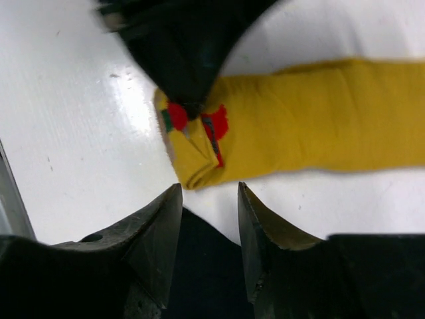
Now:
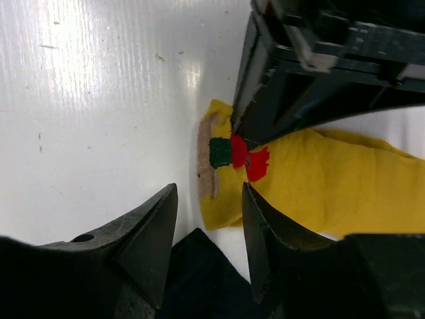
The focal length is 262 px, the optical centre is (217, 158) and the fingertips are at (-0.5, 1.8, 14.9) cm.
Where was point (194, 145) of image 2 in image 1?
[153, 125]
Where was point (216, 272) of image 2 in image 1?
[205, 240]
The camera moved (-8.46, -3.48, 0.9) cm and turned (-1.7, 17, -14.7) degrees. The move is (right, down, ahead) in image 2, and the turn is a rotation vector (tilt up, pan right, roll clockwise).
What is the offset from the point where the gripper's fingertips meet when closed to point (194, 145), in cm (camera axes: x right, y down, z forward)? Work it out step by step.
Match in image 1: (153, 125)
Lens distortion: small
Corrected for the turn = (153, 125) rotated by (1.7, -17, 14.7) degrees = (75, 85)
Disparity in x = 75 - 194 = -119 px
Pixels from centre = 75 - 217 = -142 px
Depth = (focal length * move right - pixels from centre * move ahead) / disparity = (262 * (-8.46) - (-142) * 0.9) / (-119) = (-2216.52 - (-127.8)) / (-119) = -2088.72 / (-119) = 17.6 cm
Right of the camera = (x - centre x) * depth / focal length = (194 - 217) * 17.6 / 262 = -1.5 cm
Down from the camera = (y - centre y) * depth / focal length = (145 - 158) * 17.6 / 262 = -0.9 cm
Offset = (right, down, depth) - fingertips = (-1.5, -0.9, 17.6) - (-0.5, 1.8, 14.9) = (-1.0, -2.7, 2.7) cm
Between the fingers? no
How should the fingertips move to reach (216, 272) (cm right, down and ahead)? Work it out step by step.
Match in image 1: (205, 240)
Lens distortion: small
Corrected for the turn = (205, 240) rotated by (1.7, -17, 14.7) degrees = (103, 221)
Disparity in x = 103 - 216 = -113 px
Pixels from centre = 103 - 217 = -114 px
Depth = (focal length * move right - pixels from centre * move ahead) / disparity = (262 * (-8.46) - (-114) * 0.9) / (-113) = (-2216.52 - (-102.6)) / (-113) = -2113.92 / (-113) = 18.7 cm
Right of the camera = (x - centre x) * depth / focal length = (216 - 217) * 18.7 / 262 = -0.1 cm
Down from the camera = (y - centre y) * depth / focal length = (272 - 158) * 18.7 / 262 = 8.1 cm
Offset = (right, down, depth) - fingertips = (-0.1, 8.1, 18.7) - (-0.5, 1.8, 14.9) = (0.4, 6.3, 3.8) cm
Between the fingers? no
